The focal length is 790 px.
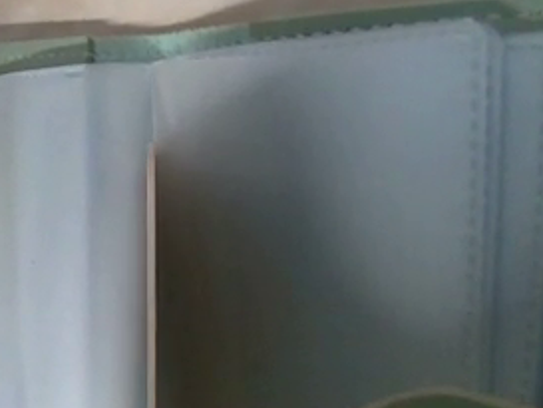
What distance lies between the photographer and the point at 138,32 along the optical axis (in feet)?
0.47

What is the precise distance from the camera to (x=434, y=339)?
0.10 metres

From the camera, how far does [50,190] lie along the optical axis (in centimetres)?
13.9

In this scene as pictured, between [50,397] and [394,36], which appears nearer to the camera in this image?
[394,36]

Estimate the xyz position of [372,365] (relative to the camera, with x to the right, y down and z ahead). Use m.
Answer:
(0.013, 0.021, 0.104)

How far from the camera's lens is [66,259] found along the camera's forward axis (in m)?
0.14

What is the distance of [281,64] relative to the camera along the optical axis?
0.11m

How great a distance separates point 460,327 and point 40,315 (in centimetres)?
8.1

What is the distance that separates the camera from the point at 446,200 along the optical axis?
97 millimetres

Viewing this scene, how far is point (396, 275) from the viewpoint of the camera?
4.00 inches

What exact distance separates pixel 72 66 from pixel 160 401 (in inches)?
2.38

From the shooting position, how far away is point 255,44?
4.57 inches

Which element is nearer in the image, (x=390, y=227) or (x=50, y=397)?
(x=390, y=227)

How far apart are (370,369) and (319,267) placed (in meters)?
0.01

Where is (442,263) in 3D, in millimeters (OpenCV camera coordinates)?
(20, 7, 98)

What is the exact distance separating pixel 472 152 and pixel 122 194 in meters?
0.06

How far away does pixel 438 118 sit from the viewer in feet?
0.32

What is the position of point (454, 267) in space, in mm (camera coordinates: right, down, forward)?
(21, 8, 97)

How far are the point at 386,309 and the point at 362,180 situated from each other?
0.055 feet
